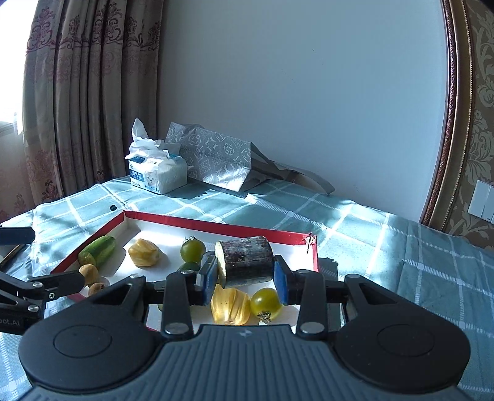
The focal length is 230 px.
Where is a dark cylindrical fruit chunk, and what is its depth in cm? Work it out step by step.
Location: (246, 261)
Edge pixels: (242, 238), (248, 284)
Apparent span = √((248 − 242)² + (284 − 238)²) = 46 px
Physical span ≈ 2.8 cm
Depth = focal length × physical span ÷ apparent span = 230 × 2.8 ÷ 46 = 14.0 cm
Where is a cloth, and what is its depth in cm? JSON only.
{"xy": [434, 269], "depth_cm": 28.7}
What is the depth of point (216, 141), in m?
0.535
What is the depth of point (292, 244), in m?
0.327
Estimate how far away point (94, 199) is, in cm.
47.3
